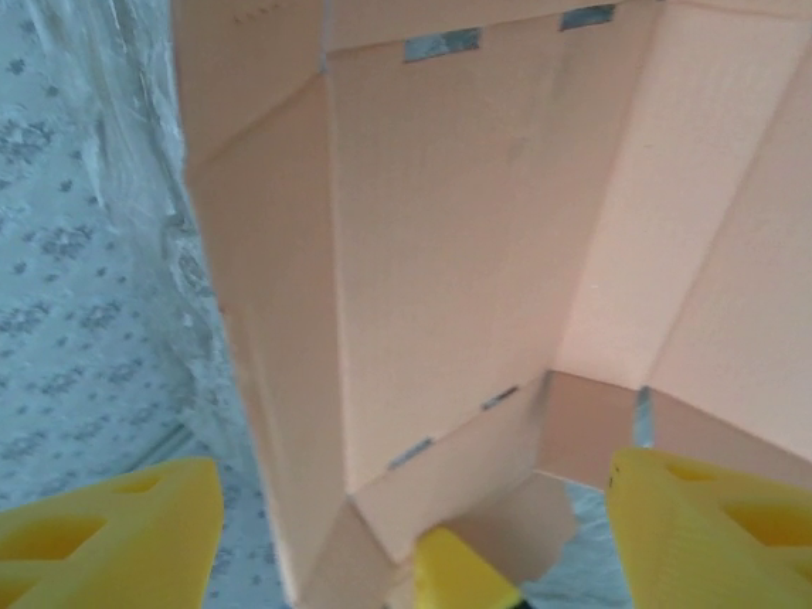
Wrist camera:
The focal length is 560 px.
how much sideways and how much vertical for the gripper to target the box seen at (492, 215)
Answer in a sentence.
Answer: It needs 2.2 centimetres to the right and 2.1 centimetres up.
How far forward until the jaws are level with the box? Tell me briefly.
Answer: Still 7.1 centimetres.
